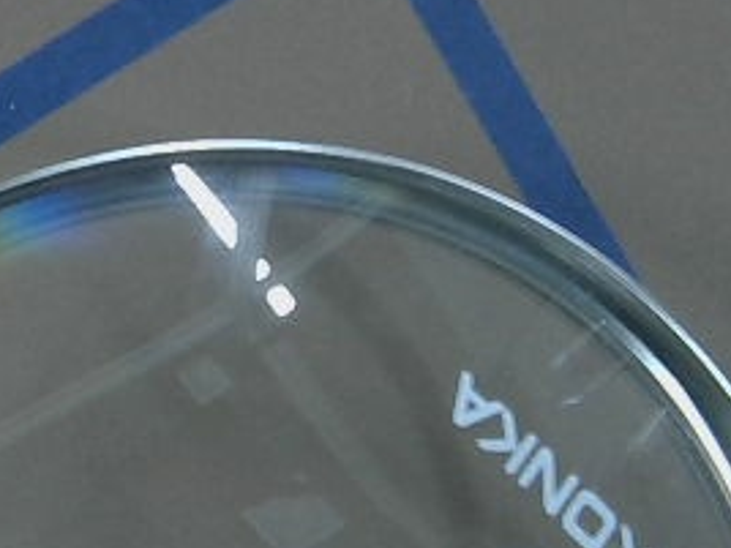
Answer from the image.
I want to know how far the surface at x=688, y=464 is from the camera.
8.5in
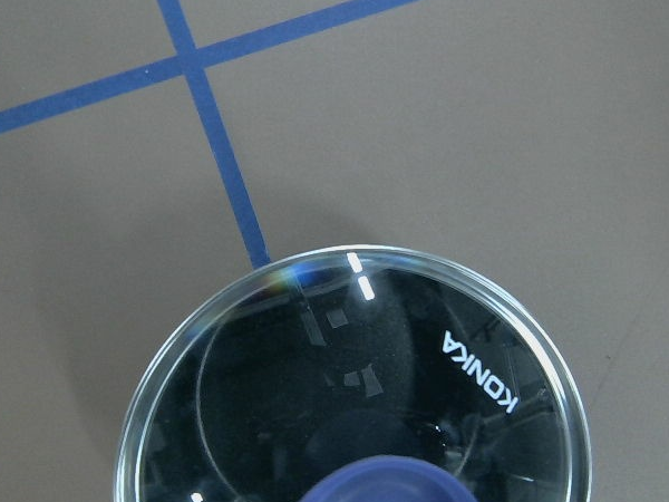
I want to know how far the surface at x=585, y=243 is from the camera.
11.3in
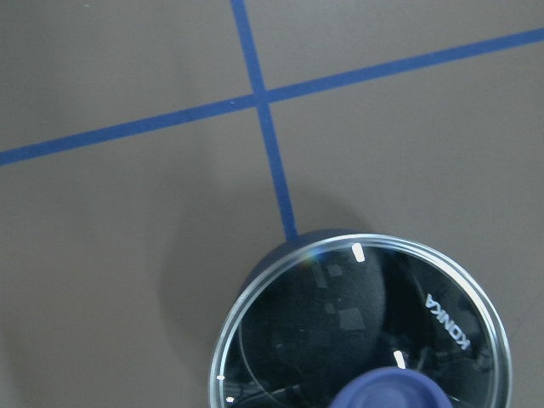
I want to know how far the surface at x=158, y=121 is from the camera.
11.7in
